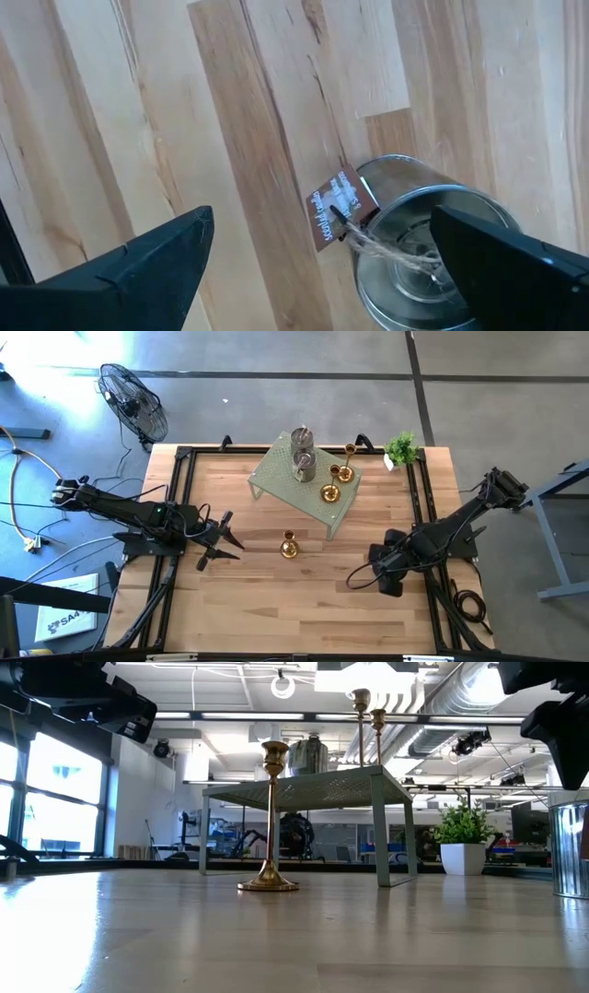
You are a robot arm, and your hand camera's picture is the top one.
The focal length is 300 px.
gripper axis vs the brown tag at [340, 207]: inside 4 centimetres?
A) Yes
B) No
A
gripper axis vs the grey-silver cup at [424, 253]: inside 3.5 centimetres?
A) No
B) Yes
A
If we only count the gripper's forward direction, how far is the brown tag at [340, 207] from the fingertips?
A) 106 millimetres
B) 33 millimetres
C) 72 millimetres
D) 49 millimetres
B
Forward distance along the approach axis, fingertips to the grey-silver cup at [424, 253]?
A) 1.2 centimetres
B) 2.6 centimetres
A
